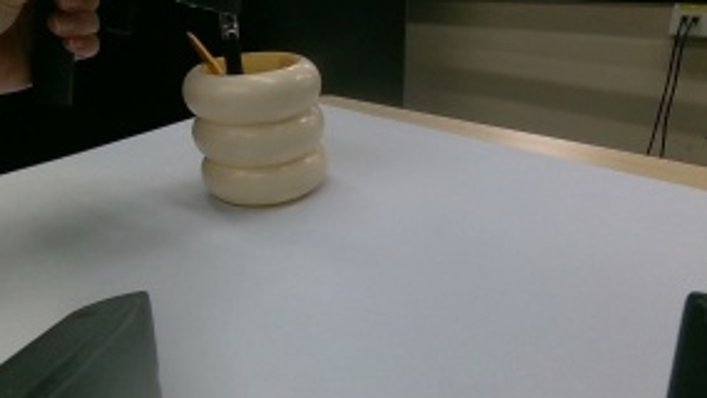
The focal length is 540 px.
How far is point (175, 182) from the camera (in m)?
0.474
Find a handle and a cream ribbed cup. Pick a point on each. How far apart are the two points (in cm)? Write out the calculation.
Handle: pixel (53, 58), depth ≈ 34.1 cm
Cream ribbed cup: pixel (257, 123), depth ≈ 38.1 cm
Offset in the image plane ≈ 12.6 cm
Depth offset = 38.1 − 34.1 = 4.0 cm
Distance = √(offset in the image plane² + depth offset²) = √(12.6² + 4.0²) = 13.2 cm
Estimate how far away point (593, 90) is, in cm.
142.3
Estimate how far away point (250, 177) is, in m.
0.402
